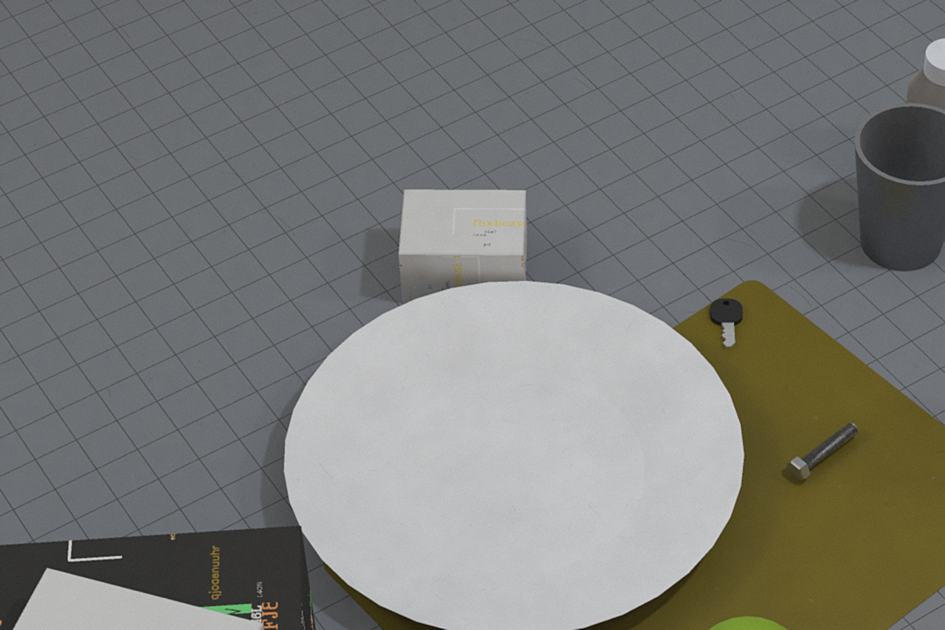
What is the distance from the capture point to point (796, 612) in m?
1.292

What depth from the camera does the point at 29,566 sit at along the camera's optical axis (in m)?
1.207

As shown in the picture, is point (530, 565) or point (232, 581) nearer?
point (232, 581)

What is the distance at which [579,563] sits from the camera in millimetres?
1312

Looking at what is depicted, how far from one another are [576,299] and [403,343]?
106mm

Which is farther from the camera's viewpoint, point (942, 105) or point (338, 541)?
point (942, 105)

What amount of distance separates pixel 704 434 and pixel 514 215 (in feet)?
0.615

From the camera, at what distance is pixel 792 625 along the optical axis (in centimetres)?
128.6

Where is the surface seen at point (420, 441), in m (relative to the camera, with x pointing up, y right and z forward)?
(-0.073, -0.030, 1.376)

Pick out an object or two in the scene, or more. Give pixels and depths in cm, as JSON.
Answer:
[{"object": "key", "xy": [726, 318], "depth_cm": 143.4}, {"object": "plate", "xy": [514, 458], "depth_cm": 136.5}]

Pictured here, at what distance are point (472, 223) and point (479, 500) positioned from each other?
0.185 metres

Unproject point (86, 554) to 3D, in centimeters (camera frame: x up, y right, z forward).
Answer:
(-12.1, -19.5, 121.1)

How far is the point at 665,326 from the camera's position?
1405mm

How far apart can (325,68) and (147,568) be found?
50.1 centimetres

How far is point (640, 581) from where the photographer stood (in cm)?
128.7

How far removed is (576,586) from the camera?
129.6 centimetres

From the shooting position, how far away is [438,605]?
1.281m

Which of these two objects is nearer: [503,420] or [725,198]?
[503,420]
